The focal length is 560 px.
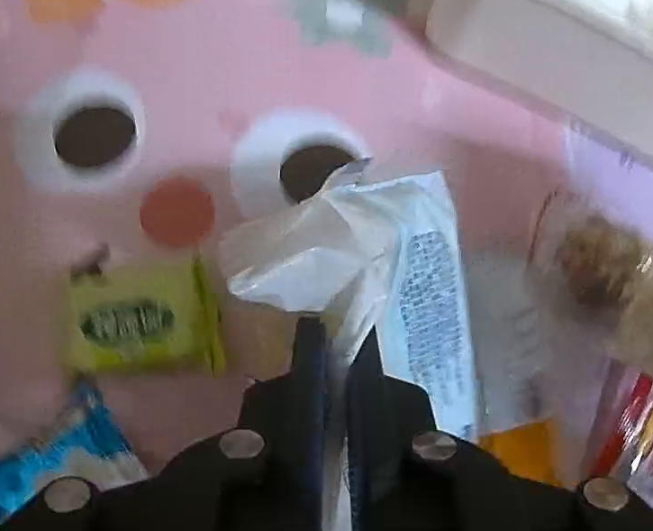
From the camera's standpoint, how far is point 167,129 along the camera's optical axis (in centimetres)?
25.2

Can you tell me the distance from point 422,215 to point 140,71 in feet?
0.599

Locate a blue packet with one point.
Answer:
[49, 466]

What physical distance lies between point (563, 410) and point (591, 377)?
0.024 meters

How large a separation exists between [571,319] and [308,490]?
222 mm

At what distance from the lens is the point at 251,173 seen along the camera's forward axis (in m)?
0.253

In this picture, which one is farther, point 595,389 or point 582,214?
point 582,214

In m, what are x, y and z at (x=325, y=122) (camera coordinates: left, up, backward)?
(0.000, 0.070, -0.268)

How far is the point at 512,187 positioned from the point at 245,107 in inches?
5.61

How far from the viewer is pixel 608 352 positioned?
260 millimetres

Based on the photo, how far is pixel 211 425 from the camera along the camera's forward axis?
0.219 metres

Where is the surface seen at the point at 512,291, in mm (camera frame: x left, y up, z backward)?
(-90, -14, -260)

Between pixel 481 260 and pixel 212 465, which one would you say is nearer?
pixel 212 465

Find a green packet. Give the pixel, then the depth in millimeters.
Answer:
[139,322], 210 millimeters

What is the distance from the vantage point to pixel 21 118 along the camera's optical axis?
0.787 feet

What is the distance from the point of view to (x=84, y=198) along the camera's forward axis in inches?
9.27

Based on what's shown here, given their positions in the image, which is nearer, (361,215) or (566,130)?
(361,215)

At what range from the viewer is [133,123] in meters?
0.250

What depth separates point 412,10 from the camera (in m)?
0.300
